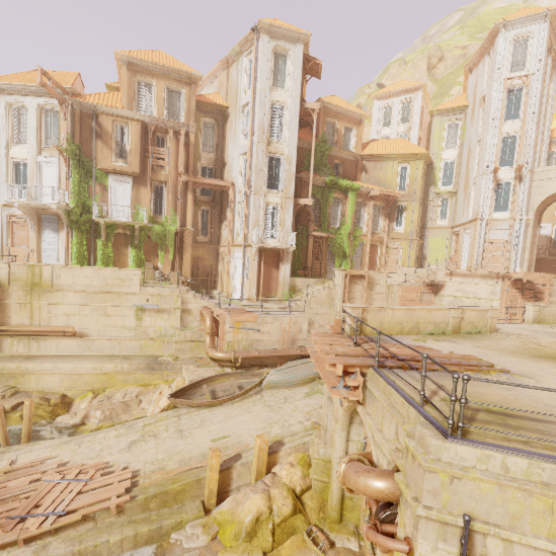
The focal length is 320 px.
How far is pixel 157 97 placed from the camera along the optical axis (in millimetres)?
26106

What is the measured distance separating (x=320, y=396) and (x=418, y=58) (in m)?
59.0

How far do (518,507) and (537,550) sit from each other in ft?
1.96

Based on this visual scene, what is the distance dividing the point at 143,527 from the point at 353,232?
27908mm

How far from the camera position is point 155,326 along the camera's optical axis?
69.9 ft

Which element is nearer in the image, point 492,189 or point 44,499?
point 44,499

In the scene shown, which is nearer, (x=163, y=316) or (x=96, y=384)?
(x=96, y=384)

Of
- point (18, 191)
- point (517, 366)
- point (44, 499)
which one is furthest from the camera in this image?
point (18, 191)

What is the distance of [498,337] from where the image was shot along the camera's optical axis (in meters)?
14.0

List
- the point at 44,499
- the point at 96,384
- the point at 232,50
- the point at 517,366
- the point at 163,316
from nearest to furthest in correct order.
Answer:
the point at 517,366
the point at 44,499
the point at 96,384
the point at 163,316
the point at 232,50

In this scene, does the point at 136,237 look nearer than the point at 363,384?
No

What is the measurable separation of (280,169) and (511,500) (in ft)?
82.5

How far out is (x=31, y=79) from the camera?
78.4 feet

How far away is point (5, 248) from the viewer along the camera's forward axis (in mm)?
23849

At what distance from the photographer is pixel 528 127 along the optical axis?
91.7ft

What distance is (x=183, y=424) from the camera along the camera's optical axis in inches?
591

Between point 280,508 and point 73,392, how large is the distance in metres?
14.5

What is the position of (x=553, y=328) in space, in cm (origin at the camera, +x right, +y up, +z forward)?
(1493, -279, 1781)

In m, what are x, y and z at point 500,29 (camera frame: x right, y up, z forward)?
(18.68, 20.74, 28.92)

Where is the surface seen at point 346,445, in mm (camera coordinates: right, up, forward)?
(2316, -5648, 10677)

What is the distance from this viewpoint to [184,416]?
15725 mm

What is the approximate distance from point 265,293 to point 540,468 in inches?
882

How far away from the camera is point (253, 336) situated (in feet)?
65.1
